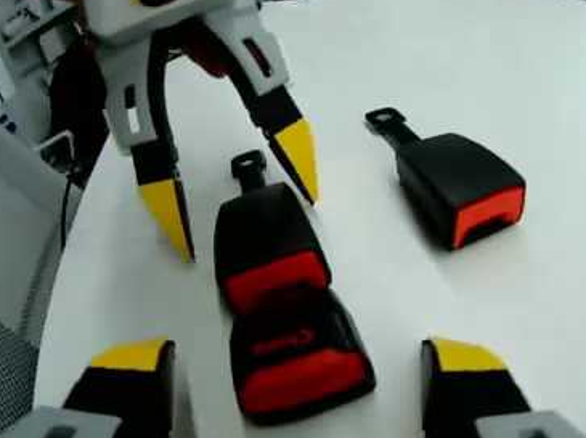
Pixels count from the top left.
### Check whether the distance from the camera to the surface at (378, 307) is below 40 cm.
yes

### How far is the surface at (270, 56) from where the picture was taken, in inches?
6.9 in

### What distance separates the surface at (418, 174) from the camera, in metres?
0.169 m

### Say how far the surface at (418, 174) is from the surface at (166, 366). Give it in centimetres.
14.7 cm

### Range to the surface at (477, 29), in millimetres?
409 mm

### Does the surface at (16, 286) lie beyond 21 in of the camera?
no

